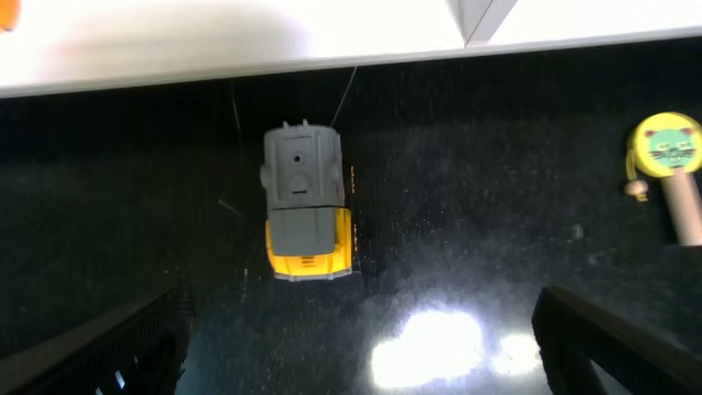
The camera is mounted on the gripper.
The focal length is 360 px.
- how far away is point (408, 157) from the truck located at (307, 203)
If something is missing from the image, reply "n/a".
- roughly 10.8 cm
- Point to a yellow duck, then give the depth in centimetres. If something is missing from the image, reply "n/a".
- n/a
